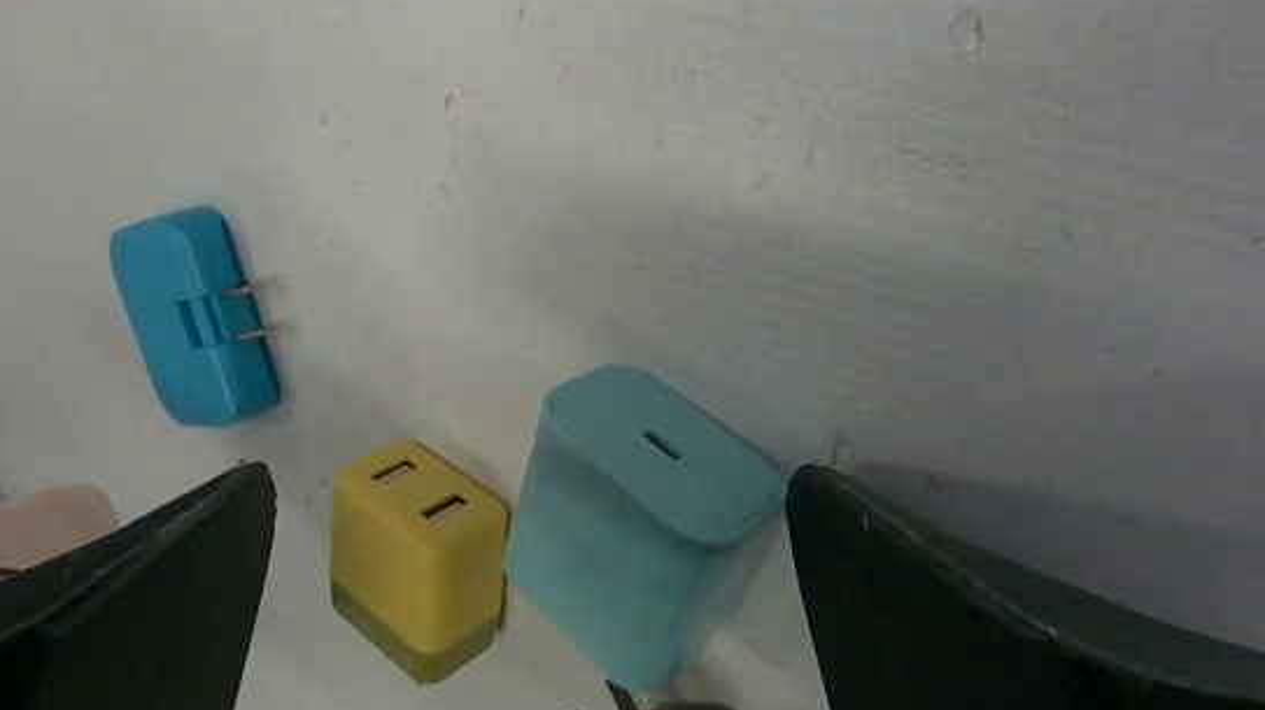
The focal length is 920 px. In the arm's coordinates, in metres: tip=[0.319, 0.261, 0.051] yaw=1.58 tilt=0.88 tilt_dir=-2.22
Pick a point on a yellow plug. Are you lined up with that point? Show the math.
Yellow plug: pixel (418, 527)
Going straight down, the gripper lands at: (571, 466)
Gap right in the picture ≈ -0.049 m
Gap up in the picture ≈ -0.036 m
Picture right, in the arm's axes = (cos(yaw), sin(yaw)) = (cos(1.58), sin(1.58)) = (-0.009, 1.000)
Picture up, in the arm's axes = (-sin(yaw), cos(yaw)) = (-1.000, -0.009)
Move = gap right · picture right + gap up · picture up = -0.049 · (-0.009, 1.000) + (-0.036) · (-1.000, -0.009) = (0.036, -0.049) m
New position = tip + move = (0.319, 0.261) + (0.036, -0.049) = (0.355, 0.212) m
Distance to move = √(0.036² + (-0.049)²) = 0.061 m
Lined up (within 0.02 m)? 0.061 ≥ 0.02, so no
